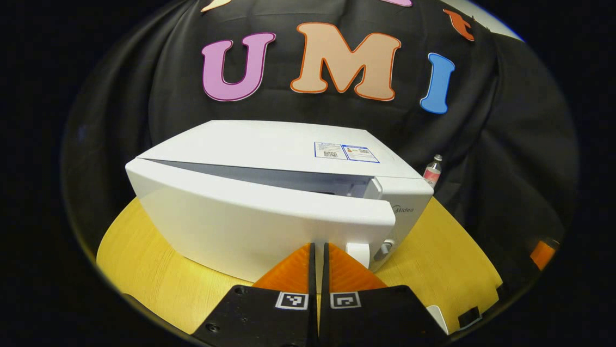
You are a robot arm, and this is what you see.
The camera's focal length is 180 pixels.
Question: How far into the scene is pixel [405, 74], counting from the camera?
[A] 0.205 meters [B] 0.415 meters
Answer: B

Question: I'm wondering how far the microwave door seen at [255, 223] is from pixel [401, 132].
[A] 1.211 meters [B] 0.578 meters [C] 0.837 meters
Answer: B

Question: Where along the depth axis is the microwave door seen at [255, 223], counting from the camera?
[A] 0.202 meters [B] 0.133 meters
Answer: B

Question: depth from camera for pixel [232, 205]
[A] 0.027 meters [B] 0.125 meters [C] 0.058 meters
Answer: B

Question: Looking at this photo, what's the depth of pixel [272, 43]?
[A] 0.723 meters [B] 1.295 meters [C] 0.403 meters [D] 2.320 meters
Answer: C

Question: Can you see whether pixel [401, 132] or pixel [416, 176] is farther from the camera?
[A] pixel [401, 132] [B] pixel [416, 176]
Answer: A

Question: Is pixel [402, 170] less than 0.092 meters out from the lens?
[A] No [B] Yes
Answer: A

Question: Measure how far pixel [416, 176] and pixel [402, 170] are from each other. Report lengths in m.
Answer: 0.020 meters.

